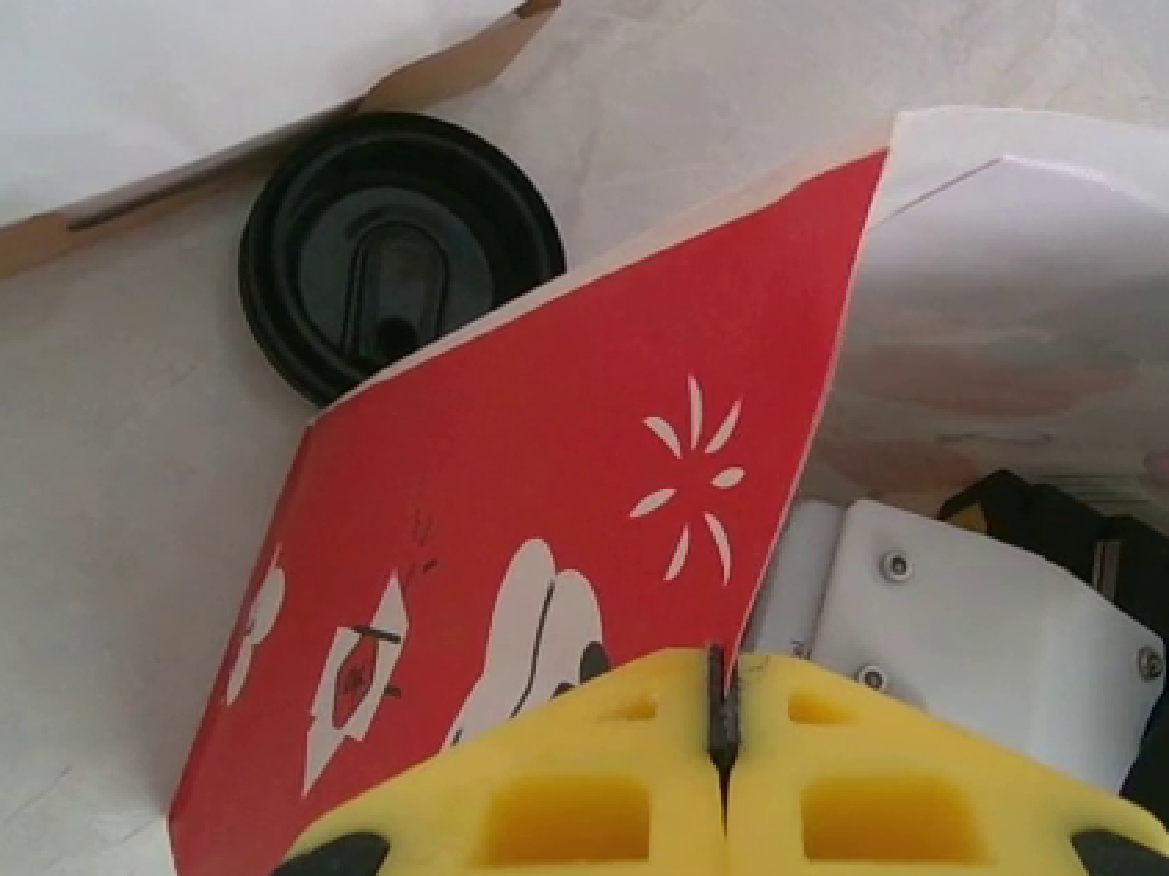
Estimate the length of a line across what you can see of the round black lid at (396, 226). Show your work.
True span: about 8.9 cm
Edge pixels: (243, 313), (510, 162)
Apparent span = sqrt((510 - 243)^2 + (313 - 162)^2) = 307 px
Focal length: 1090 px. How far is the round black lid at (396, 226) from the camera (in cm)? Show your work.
Depth = focal length * true span / apparent span = 1090 * 8.9 / 307 = 31.6 cm
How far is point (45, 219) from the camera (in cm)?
25.6
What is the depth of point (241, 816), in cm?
21.4
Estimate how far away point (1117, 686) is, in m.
0.194
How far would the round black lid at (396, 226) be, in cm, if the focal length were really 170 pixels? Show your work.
Depth = focal length * true span / apparent span = 170 * 8.9 / 307 = 4.9 cm
